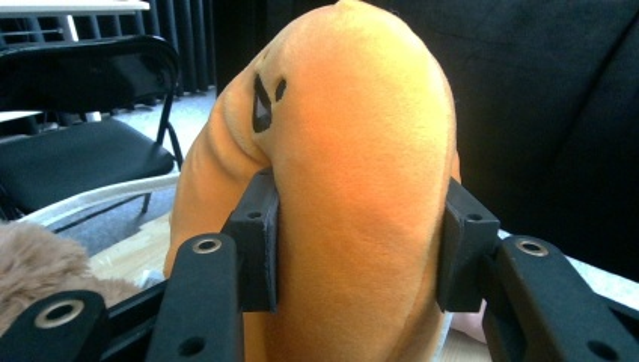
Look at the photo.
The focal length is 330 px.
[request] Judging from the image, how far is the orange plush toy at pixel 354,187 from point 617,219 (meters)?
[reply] 1.36m
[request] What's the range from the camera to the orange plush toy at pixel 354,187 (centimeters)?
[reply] It's 8cm away.
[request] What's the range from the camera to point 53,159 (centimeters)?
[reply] I'd say 85cm.
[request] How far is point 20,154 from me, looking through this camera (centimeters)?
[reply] Point 20,154 sits about 85cm away.
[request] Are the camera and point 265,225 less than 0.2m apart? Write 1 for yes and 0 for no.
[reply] 1
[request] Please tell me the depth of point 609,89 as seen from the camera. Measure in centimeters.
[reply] 93cm or so.
